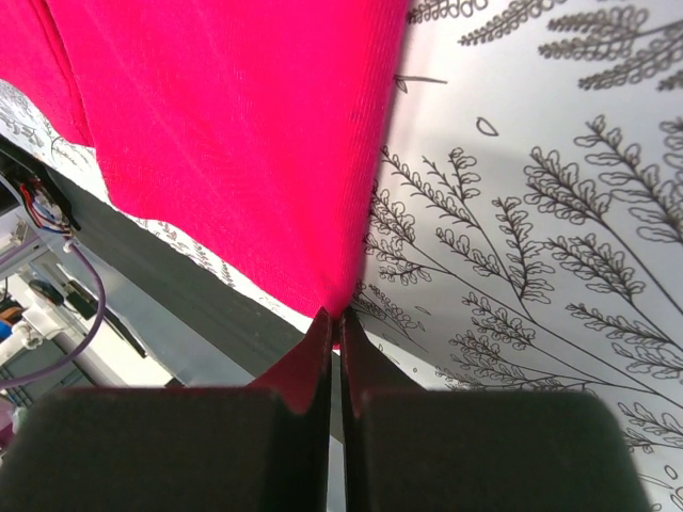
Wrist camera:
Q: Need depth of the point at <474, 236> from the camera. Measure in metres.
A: 0.089
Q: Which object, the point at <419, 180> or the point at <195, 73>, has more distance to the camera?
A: point at <195, 73>
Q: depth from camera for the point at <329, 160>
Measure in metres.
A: 0.096
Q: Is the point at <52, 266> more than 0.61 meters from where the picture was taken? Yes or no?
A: yes
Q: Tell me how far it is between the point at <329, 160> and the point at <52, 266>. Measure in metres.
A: 0.914
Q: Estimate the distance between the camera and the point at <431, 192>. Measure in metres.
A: 0.089
